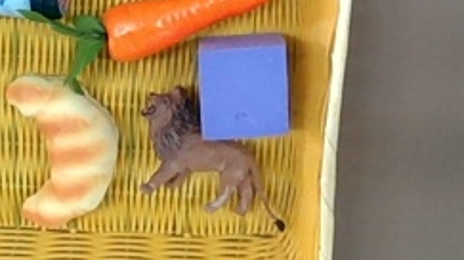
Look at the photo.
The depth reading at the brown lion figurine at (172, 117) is 53 centimetres.
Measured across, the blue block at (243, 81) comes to 6 centimetres.
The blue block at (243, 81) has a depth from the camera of 50 centimetres.
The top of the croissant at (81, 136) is 4 centimetres above the table.
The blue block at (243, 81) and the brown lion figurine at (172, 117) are 7 centimetres apart.
